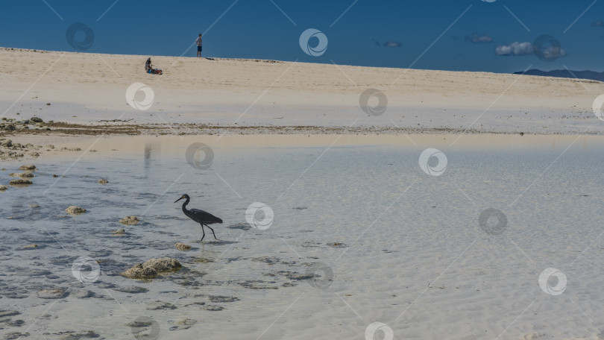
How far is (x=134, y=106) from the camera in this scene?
3497cm

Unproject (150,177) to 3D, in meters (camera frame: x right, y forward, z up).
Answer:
(-3.71, 15.10, -0.19)

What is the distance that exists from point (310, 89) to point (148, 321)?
41521 mm

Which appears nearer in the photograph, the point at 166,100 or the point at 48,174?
the point at 48,174

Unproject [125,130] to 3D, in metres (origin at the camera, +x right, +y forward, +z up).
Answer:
(-7.60, 26.59, 1.69)

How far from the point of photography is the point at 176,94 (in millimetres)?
39688

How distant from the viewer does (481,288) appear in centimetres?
752

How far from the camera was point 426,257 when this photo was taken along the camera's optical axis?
347 inches

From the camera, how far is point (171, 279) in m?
7.54

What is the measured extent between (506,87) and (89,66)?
36930 mm

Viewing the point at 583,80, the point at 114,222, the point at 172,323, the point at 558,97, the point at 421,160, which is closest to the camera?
the point at 172,323

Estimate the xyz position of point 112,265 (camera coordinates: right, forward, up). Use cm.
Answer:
(-246, 803, -124)

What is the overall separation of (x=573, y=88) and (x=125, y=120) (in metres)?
46.7

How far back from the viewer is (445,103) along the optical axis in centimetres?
4578

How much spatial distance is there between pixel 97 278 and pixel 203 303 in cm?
160

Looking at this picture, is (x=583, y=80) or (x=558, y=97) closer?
(x=558, y=97)

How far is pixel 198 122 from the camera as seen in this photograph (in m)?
30.3

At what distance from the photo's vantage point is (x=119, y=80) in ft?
141

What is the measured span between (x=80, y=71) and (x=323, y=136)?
25.1 m

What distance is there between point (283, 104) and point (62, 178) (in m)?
25.0

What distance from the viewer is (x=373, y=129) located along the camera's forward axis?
1240 inches

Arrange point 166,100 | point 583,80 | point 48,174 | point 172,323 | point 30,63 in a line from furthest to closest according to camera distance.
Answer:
1. point 583,80
2. point 30,63
3. point 166,100
4. point 48,174
5. point 172,323

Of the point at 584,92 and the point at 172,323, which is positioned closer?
the point at 172,323
